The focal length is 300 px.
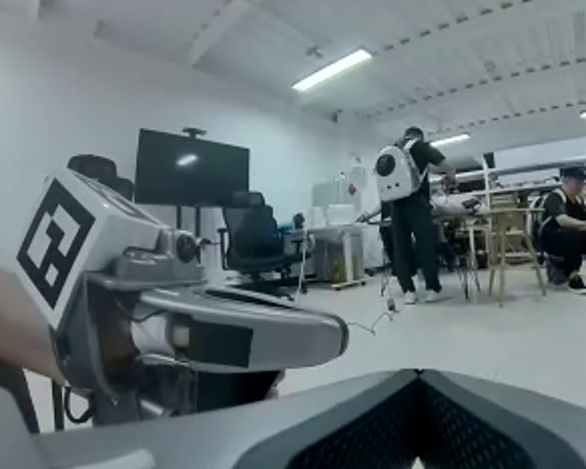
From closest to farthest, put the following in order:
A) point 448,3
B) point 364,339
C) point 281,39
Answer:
1. point 364,339
2. point 448,3
3. point 281,39

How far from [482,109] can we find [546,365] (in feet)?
16.427

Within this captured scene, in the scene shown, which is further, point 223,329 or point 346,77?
point 346,77

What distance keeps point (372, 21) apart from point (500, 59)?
6.001 ft

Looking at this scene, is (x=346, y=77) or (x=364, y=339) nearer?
(x=364, y=339)

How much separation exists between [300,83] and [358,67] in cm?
81.3

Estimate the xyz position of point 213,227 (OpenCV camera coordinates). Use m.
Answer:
(-0.881, -0.075, 3.588)

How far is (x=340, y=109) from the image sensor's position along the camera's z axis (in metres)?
5.086

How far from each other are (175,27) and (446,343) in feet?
12.871

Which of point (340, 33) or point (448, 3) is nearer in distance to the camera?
point (448, 3)

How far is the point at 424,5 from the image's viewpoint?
2.417 m

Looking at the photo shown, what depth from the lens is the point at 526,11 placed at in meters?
1.924

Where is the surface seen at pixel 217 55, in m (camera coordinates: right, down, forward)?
(-1.062, -2.160, 3.665)

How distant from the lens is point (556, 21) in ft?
6.505

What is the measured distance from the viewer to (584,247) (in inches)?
68.56

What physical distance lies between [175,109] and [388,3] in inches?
103.72

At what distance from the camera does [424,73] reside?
3.669m

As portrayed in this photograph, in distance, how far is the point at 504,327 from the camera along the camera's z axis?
1308 millimetres

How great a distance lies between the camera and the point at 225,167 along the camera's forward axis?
3497 millimetres

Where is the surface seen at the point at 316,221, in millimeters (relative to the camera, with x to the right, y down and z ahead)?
(274, -160, 3806)

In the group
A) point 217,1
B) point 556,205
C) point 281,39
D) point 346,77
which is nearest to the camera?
point 556,205

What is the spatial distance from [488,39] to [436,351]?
11.716 ft

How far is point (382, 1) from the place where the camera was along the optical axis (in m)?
2.498
